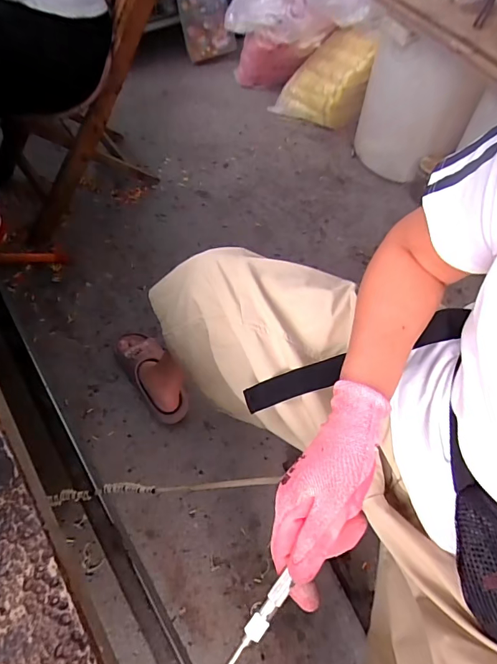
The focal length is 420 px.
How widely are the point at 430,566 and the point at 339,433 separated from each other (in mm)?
183

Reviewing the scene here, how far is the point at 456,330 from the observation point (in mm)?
418

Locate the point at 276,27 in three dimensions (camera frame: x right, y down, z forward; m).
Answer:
(0.083, -0.890, 1.229)

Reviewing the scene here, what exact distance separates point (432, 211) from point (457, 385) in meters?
0.16

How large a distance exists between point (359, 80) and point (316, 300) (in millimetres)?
1069

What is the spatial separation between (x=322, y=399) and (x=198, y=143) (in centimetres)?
109.4

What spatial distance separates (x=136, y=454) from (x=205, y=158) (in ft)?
2.99

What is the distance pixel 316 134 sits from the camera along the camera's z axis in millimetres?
1375

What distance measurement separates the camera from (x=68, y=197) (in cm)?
116.2

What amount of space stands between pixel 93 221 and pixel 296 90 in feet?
2.46

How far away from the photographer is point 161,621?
2.107ft

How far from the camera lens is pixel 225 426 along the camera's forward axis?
37.52 inches

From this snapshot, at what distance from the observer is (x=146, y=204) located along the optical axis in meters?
1.23

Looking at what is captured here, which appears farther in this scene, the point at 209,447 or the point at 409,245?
the point at 209,447

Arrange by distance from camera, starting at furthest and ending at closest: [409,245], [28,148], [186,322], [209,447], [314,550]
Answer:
[28,148] > [209,447] > [186,322] > [409,245] > [314,550]

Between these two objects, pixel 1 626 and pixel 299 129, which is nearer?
pixel 1 626

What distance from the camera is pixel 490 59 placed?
2.854ft

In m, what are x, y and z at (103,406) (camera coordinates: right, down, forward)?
(-0.327, 0.168, 0.946)

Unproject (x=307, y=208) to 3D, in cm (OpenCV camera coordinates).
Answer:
(17.9, -37.1, 126.7)

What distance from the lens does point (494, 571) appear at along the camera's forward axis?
0.33 metres

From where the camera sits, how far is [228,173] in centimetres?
129.6

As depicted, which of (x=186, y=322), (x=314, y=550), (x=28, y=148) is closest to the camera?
(x=314, y=550)

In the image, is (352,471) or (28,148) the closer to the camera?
(352,471)
